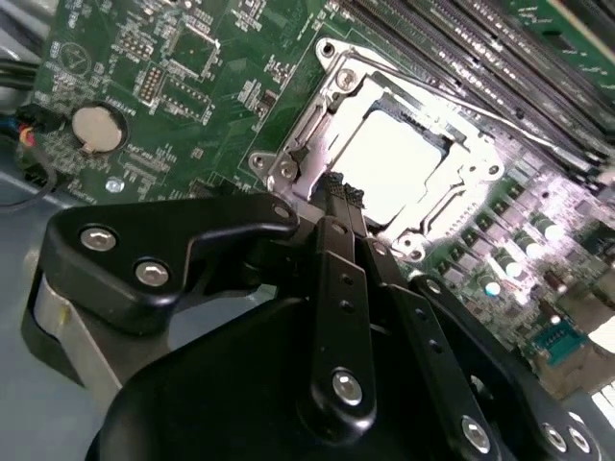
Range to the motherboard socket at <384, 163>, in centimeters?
16.7
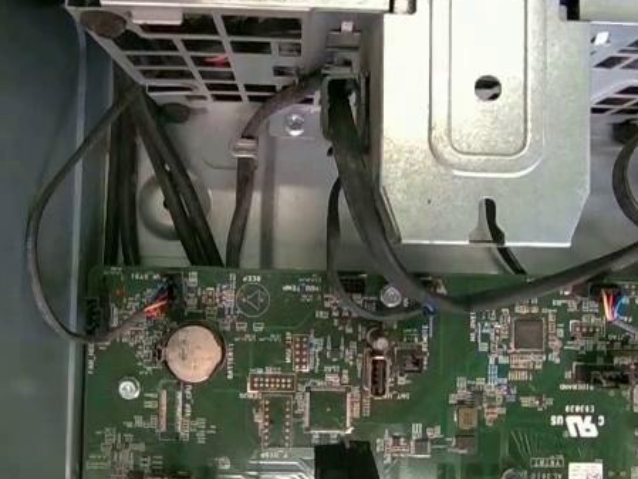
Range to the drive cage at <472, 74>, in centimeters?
12.7
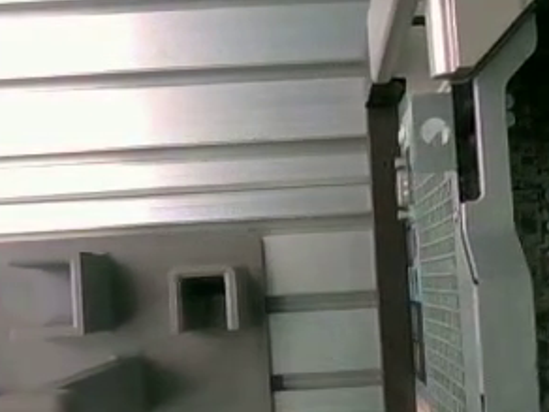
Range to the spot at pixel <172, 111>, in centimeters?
39.2
